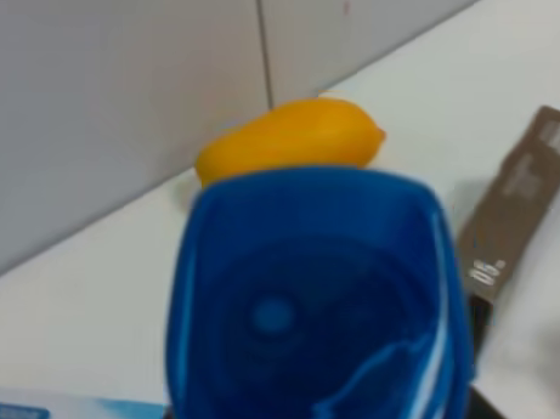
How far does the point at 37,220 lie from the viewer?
46.4 cm

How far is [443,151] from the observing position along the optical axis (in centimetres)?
52.2

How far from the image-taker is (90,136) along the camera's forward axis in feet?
1.47

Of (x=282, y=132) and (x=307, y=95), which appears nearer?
(x=282, y=132)

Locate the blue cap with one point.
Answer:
[318, 337]

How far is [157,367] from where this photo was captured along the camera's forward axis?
40.9 cm

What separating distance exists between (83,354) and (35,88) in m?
0.15

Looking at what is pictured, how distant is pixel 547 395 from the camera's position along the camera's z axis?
38.7cm

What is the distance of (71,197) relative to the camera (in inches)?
18.46

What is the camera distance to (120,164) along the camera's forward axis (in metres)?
0.48

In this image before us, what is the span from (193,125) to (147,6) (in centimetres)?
9.8

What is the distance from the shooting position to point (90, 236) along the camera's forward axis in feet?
1.58

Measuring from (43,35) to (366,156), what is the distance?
204 mm

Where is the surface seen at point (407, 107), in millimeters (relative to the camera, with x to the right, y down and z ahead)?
(97, -78, 562)

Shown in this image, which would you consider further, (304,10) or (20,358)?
(304,10)

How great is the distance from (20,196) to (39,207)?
0.02 meters

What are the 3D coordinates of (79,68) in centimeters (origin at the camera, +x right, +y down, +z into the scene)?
(-10.9, -7.7, 41.5)
